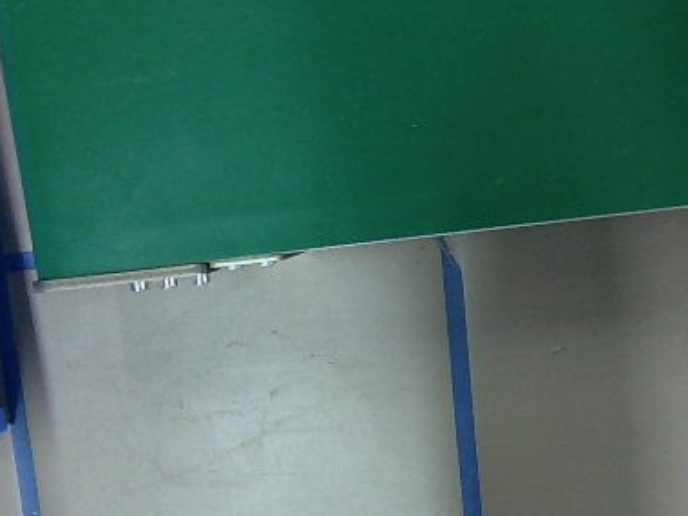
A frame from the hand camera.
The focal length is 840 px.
The z-distance from the camera to point [238, 310] is 449 millimeters.
For point [169, 473] versus point [11, 98], the deeper object is point [169, 473].
The camera is separated from point [165, 205] by 378 millimeters.
In camera coordinates, point [279, 355] has a depth of 448 millimeters.
